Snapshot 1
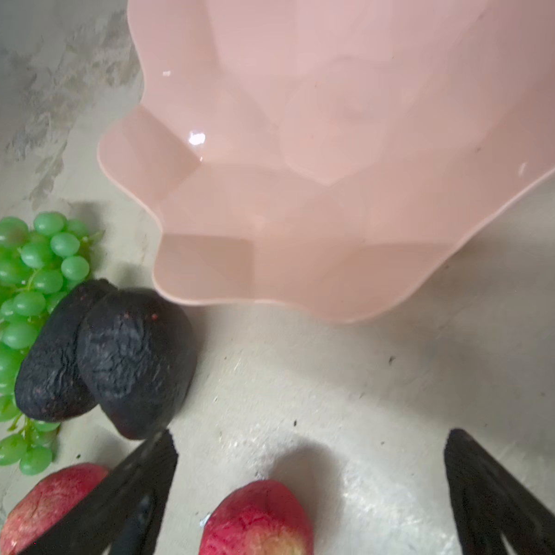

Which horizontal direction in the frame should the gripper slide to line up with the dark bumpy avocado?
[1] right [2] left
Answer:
[2]
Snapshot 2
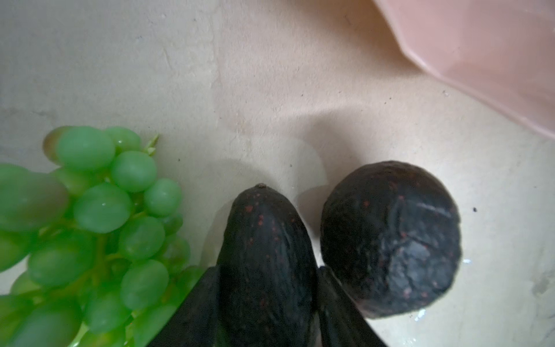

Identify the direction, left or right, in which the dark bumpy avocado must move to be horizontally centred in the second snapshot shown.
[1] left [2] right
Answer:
[1]
